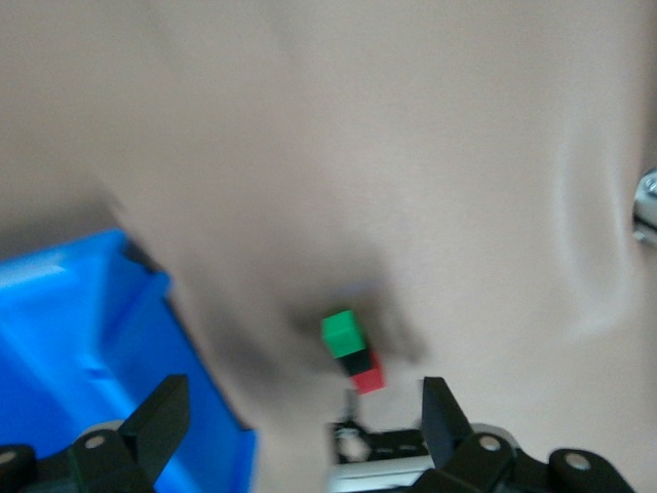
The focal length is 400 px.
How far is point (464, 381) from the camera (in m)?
0.461
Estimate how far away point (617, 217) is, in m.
0.371
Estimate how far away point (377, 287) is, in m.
0.411
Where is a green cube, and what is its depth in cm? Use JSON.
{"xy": [341, 331], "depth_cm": 37.9}
